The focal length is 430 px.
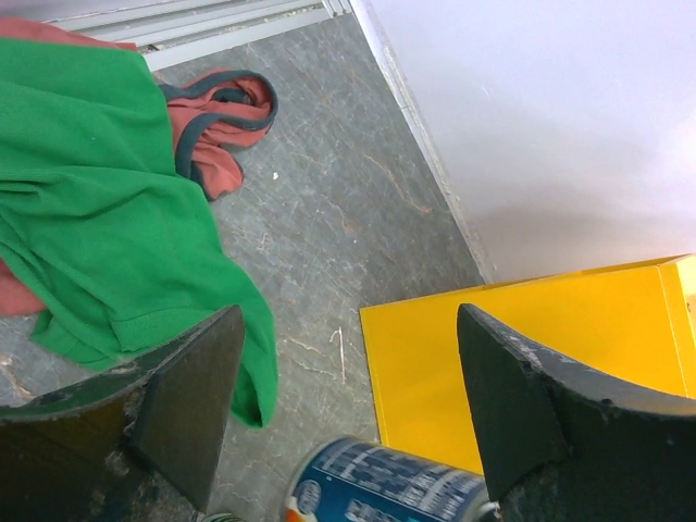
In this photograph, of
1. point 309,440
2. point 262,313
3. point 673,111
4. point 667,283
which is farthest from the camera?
point 673,111

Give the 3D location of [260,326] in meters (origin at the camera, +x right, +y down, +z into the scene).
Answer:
(-0.089, 0.063, 0.403)

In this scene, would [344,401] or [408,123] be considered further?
[408,123]

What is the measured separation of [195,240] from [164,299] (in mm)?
63

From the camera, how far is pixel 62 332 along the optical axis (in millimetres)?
300

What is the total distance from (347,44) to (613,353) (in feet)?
1.851

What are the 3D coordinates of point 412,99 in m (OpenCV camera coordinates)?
(0.101, -0.280, 0.738)

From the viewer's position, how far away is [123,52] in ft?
1.107

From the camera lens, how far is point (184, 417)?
0.312 ft

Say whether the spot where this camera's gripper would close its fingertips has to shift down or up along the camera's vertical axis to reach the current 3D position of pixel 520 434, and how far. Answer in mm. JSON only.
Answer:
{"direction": "down", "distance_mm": 19}

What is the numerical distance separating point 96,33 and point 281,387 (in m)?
0.396

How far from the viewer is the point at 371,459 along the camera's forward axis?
0.225 metres

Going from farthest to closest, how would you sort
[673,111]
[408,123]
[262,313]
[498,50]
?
[408,123]
[498,50]
[673,111]
[262,313]

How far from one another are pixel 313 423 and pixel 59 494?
0.446 m

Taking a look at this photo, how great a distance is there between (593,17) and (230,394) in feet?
2.173

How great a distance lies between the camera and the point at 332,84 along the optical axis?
0.614 meters

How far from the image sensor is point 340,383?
1.704ft

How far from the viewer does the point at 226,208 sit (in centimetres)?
44.9

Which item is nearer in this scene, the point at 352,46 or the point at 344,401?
the point at 344,401

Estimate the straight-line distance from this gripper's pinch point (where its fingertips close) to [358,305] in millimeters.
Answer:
419

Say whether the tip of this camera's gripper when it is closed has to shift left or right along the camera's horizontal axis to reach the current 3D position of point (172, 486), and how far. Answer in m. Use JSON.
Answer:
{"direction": "left", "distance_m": 0.036}

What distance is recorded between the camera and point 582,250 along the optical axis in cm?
71.5

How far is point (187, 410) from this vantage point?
3.83 inches

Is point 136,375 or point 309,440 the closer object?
point 136,375

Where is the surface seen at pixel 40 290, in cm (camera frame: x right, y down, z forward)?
(-21.1, 2.1, 28.2)

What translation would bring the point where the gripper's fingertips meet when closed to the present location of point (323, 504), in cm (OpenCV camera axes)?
(-1.4, 10.7, 6.9)

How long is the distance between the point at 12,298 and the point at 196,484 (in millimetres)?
273
